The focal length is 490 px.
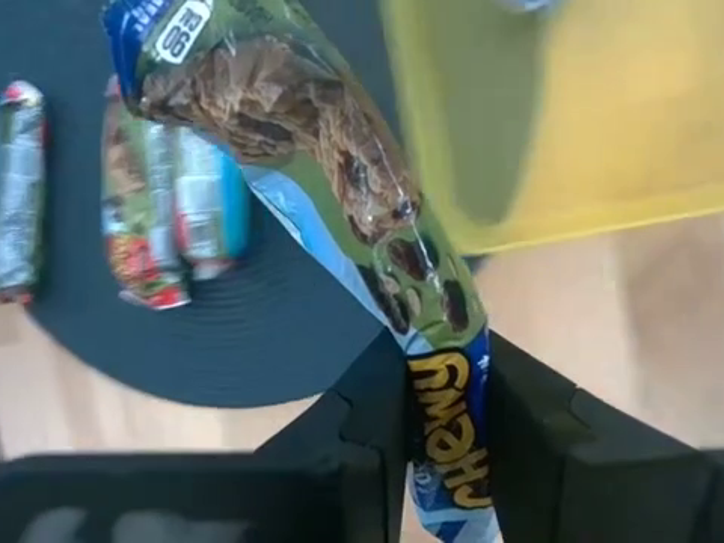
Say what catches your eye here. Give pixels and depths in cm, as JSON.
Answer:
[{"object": "Chewy granola bar", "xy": [341, 166], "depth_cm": 8.1}]

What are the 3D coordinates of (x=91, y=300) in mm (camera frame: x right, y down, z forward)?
(-172, 19, 317)

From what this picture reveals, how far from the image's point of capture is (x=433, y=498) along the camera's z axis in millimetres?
89

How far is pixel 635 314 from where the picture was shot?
225mm

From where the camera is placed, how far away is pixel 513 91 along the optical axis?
0.23 m

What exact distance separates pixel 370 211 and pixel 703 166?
204 millimetres

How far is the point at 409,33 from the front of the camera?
24.1 cm

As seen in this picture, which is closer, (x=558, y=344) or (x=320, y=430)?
(x=320, y=430)

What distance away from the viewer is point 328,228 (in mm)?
84

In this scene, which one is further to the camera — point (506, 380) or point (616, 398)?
point (616, 398)

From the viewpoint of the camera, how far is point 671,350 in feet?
0.73

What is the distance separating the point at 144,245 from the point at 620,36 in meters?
0.26

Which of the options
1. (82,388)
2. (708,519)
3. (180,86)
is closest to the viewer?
(708,519)

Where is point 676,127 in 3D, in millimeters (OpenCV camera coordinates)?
(144, -66, 211)

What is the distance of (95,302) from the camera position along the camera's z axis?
1.037ft

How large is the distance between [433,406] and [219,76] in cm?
6.5

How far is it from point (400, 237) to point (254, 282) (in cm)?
21.2

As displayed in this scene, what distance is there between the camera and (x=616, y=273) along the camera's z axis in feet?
0.74
